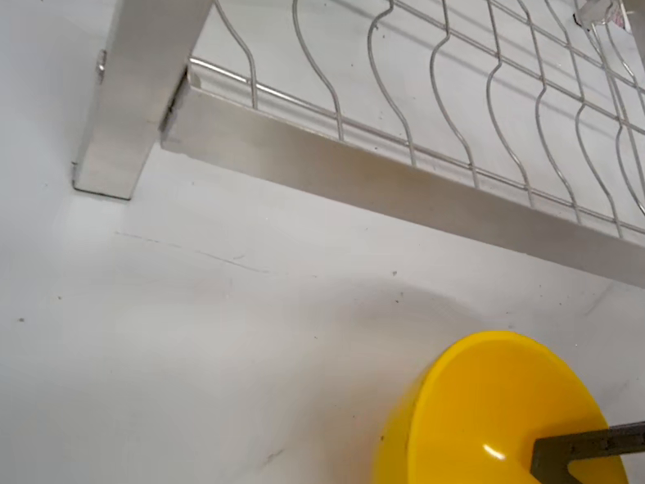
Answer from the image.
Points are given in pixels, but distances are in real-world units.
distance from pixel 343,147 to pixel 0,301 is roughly 11.9 cm
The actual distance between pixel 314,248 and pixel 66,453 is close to 12.6 cm.
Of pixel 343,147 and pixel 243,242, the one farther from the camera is pixel 243,242.
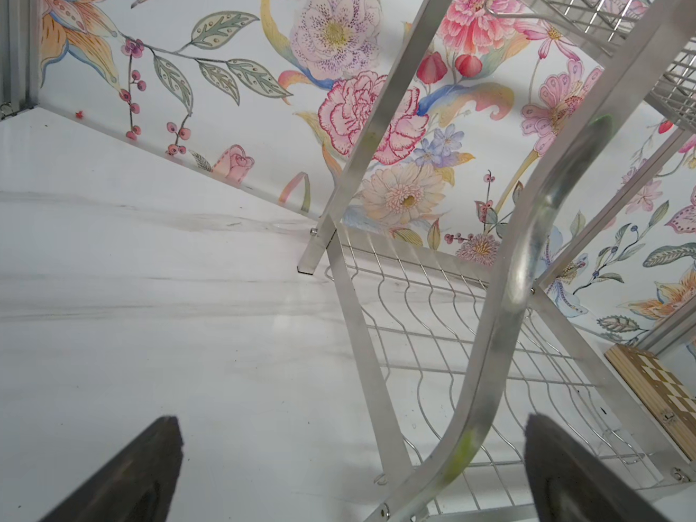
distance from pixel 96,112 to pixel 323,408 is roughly 48.7 cm
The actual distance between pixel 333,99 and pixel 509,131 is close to 27.5 cm.
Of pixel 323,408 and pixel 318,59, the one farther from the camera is pixel 318,59.
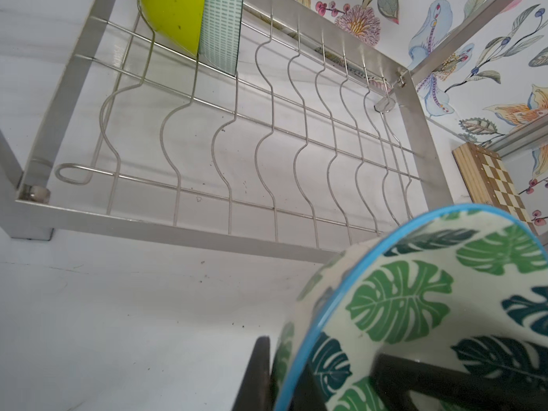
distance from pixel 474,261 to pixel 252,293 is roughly 16.3 cm
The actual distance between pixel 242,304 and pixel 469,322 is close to 15.4 cm.
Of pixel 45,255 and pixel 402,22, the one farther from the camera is pixel 402,22.
